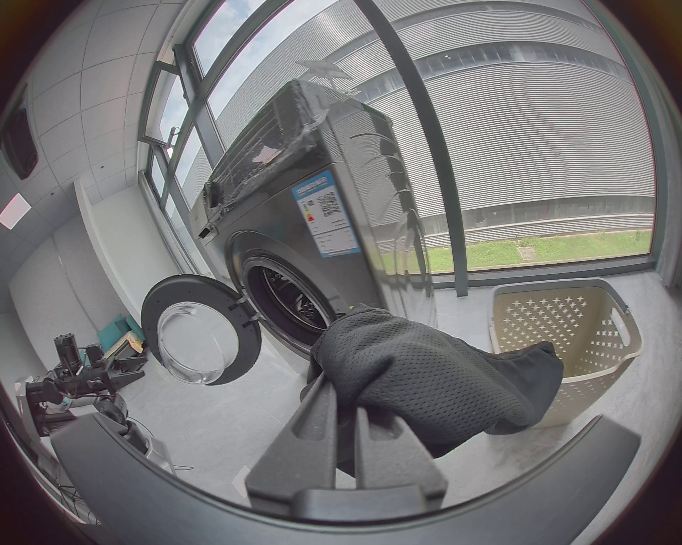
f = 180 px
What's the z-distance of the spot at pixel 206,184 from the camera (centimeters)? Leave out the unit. 31.6
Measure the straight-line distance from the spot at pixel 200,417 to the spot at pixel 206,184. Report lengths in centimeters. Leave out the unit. 120.9
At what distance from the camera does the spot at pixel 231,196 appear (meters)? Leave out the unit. 0.296
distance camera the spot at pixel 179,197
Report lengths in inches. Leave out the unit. 79.1
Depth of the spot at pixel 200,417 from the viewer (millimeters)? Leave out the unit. 710
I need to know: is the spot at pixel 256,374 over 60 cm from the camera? Yes
